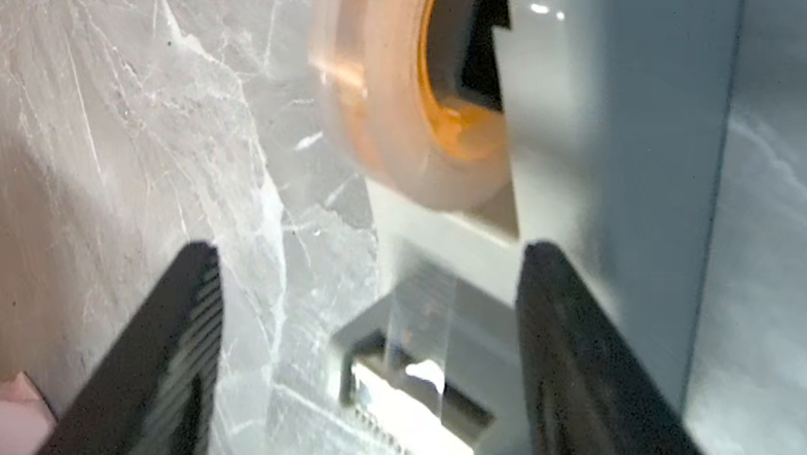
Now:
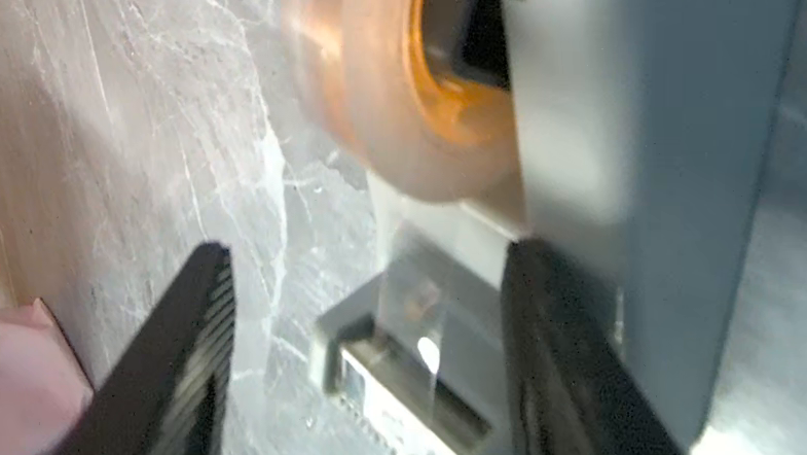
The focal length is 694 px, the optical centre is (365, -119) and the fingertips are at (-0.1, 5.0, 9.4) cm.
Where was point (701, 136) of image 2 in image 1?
[664, 148]
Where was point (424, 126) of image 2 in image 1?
[432, 144]
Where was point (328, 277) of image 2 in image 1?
[327, 317]
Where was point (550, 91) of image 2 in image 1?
[537, 109]
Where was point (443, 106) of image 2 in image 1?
[445, 128]
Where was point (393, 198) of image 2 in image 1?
[398, 220]
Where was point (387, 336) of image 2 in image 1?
[397, 349]
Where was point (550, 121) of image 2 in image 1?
[538, 136]
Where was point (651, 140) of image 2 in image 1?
[623, 152]
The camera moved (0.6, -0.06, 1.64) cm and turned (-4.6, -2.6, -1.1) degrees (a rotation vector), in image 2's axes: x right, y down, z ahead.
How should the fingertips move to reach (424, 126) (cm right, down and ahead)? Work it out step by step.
Same point in image 1: (432, 144)
Lens distortion: small, but non-square pixels can throw off triangulation
Estimated depth: about 8.0 cm
Right of the camera: about 0.7 cm
Down from the camera: about 2.6 cm
From the fingertips = (right, down, depth) - fingertips = (0.7, 2.6, 8.0) - (-0.1, 5.0, 9.4) = (0.8, -2.4, -1.4) cm
Would the fingertips close on that exact spot? no
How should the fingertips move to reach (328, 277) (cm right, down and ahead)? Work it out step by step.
Same point in image 1: (327, 317)
Lens distortion: small
With the camera's turn undone = (327, 317) rotated by (4.6, 2.6, 1.1) degrees = (352, 242)
Shift in y = 242 - 277 = -35 px
Pixels from centre = 242 - (-119) = 361 px
Depth = (focal length * move down - pixels from centre * move ahead) / shift = (694 * (-0.06) - 361 * 1.64) / (-35) = (-41.64 - 592.04) / (-35) = -633.68 / (-35) = 18.1 cm
Right of the camera: about -1.0 cm
Down from the camera: about 9.7 cm
From the fingertips = (right, down, depth) - fingertips = (-1.0, 9.7, 18.1) - (-0.1, 5.0, 9.4) = (-0.9, 4.7, 8.7) cm
Would the fingertips close on that exact spot? no
